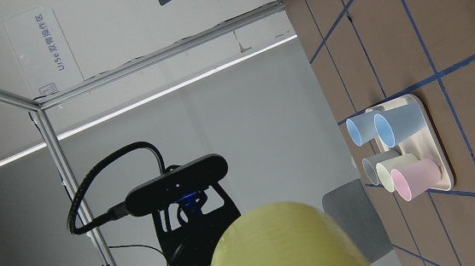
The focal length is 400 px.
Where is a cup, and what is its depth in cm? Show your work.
Location: (413, 178)
Opposite edges: (395, 187), (440, 171)
Apparent size = sqrt((440 - 395)^2 + (187 - 171)^2) = 48 px
Actual size: about 10.1 cm
Depth = focal length * actual size / apparent size = 400 * 10.1 / 48 = 84.2 cm
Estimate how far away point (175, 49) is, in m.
1.43
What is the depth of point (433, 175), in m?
0.85
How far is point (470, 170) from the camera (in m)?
0.75
